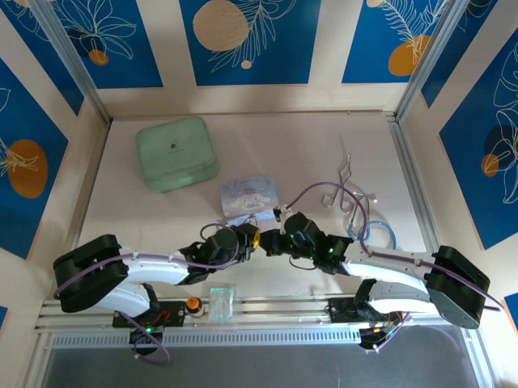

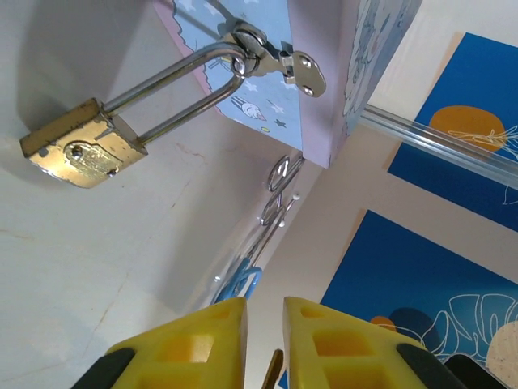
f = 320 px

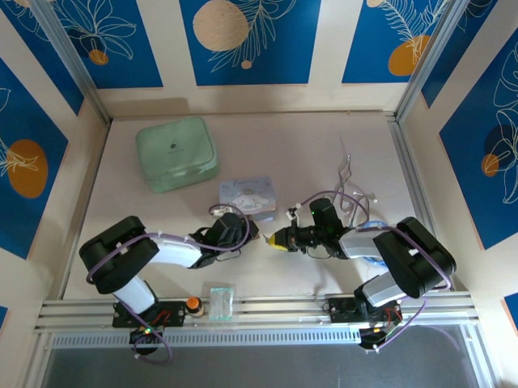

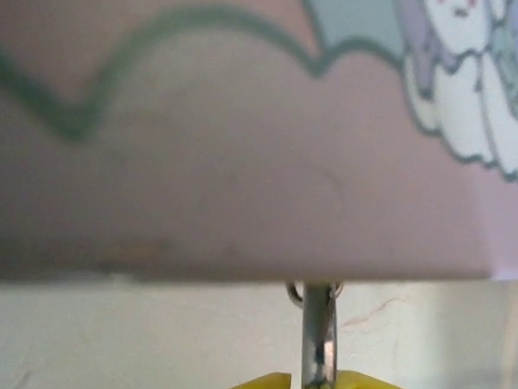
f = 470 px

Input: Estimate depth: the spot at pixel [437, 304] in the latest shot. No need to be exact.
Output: 20 cm
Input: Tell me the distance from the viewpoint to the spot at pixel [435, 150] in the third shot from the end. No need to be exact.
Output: 78 cm
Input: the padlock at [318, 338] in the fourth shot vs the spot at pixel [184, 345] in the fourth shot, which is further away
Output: the spot at pixel [184, 345] in the fourth shot
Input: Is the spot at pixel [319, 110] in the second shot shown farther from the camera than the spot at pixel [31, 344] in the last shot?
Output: yes
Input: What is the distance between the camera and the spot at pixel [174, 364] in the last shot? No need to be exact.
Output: 10 cm
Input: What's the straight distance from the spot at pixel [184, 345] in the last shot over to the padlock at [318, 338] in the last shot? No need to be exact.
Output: 4 cm
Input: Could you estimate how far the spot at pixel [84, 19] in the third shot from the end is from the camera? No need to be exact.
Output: 10 cm
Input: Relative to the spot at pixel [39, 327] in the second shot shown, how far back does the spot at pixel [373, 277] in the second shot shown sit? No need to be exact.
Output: 54 cm
